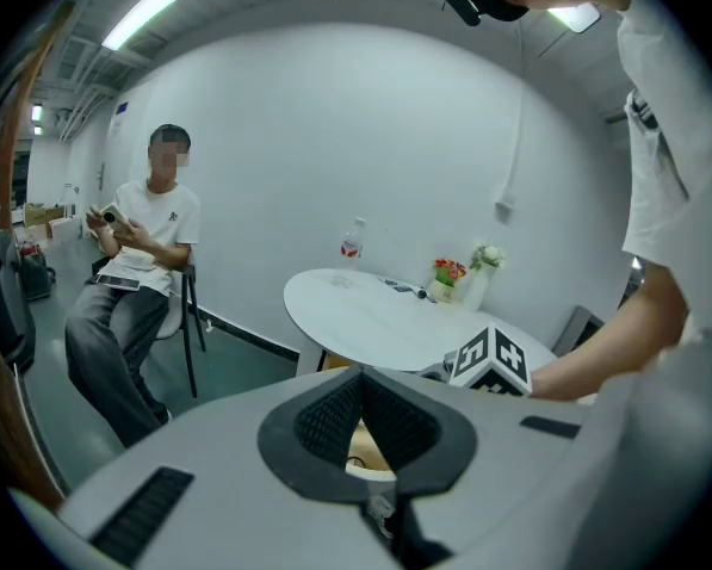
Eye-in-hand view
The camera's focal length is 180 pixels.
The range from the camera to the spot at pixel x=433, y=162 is 70.3cm.
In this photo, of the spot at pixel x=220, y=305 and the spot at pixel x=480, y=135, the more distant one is the spot at pixel x=220, y=305.
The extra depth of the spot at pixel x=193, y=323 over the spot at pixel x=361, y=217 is 26.9cm.
